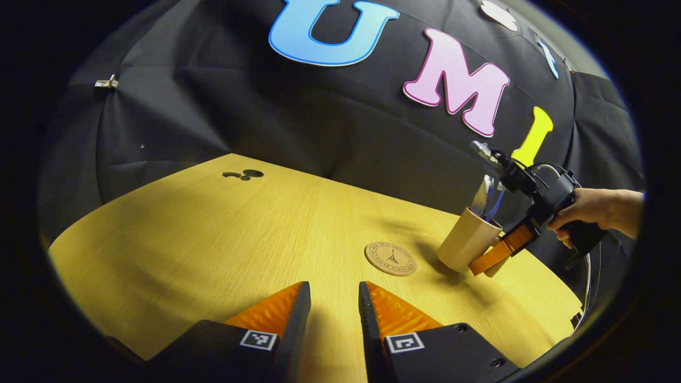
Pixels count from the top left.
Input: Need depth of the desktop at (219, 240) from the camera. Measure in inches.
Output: 8.2 in
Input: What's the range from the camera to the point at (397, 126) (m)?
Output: 0.521 m
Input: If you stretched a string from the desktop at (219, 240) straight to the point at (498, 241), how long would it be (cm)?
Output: 39.9 cm
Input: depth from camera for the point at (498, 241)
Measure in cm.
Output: 24.2 cm
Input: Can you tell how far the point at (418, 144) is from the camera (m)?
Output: 0.550 m
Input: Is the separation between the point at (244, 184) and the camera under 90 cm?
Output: Yes
